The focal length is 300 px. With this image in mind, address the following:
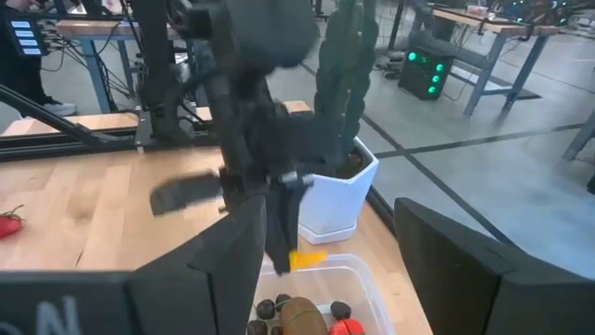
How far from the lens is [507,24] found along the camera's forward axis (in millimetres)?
2712

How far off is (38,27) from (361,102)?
6.389 feet

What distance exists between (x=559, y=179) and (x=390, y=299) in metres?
2.614

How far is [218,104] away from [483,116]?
11.638 feet

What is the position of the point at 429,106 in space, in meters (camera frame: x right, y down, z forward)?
(1.432, -0.639, 3.225)

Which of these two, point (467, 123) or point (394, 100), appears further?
point (394, 100)

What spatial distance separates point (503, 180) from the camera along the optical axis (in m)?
2.188

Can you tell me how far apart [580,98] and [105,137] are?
512.7 centimetres

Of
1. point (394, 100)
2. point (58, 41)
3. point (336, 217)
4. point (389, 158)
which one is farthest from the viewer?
point (394, 100)

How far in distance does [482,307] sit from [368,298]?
37.7cm

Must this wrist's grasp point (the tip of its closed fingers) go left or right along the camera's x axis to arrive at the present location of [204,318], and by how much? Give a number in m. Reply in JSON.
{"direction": "left", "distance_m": 0.028}

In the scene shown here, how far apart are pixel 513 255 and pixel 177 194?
0.699 feet

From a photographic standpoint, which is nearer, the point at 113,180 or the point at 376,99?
the point at 113,180

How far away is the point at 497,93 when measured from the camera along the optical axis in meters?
3.252

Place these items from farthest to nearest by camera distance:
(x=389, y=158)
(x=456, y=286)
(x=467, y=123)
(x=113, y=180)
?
(x=467, y=123), (x=389, y=158), (x=113, y=180), (x=456, y=286)

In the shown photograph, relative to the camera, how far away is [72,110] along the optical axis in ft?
7.774

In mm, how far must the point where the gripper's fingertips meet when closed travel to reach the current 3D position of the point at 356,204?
348

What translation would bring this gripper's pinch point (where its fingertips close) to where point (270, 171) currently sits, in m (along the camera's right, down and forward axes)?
(-0.030, -0.014, 0.123)

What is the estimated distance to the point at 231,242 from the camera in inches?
2.84

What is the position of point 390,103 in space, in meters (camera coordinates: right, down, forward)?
(1.001, -0.666, 3.220)

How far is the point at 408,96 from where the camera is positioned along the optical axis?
3.432 meters

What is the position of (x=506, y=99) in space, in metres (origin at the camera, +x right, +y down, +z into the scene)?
(2.472, -0.790, 3.528)

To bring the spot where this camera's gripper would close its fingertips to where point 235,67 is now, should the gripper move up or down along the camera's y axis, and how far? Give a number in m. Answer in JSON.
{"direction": "up", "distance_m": 0.092}

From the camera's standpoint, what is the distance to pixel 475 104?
3150 mm

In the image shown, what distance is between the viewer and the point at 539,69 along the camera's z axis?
4.622 metres

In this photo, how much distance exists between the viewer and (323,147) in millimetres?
269

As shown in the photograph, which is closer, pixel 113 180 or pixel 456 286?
pixel 456 286
